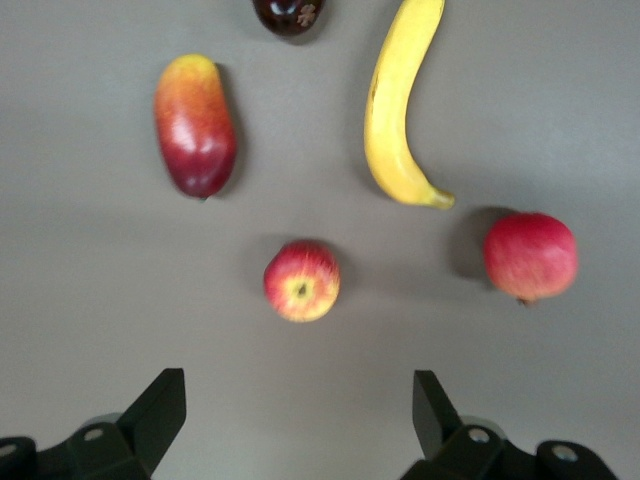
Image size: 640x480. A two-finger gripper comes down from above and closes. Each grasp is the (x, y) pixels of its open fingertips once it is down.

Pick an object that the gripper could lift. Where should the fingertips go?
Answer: [[495, 293], [560, 212]]

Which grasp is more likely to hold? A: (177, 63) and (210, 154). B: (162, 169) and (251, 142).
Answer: B

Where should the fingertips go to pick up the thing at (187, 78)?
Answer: [[155, 141], [244, 121]]

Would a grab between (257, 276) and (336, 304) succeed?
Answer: Yes

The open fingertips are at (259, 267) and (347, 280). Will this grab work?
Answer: Yes

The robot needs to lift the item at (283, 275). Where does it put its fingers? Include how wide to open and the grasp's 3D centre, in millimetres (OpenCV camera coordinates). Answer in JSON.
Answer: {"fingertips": [[257, 263], [348, 288]], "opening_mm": 90, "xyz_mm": [-19, 30, 373]}

